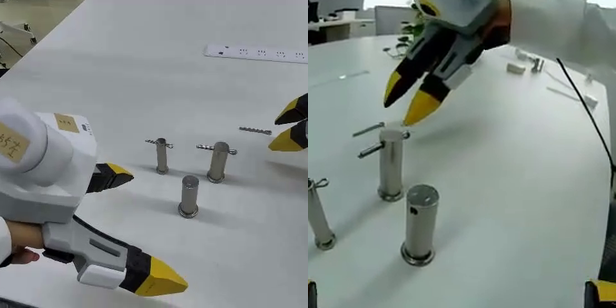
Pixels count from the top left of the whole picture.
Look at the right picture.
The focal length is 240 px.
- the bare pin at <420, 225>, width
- 1.9 centimeters.
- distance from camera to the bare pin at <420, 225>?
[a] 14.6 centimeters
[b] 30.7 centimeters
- [a]
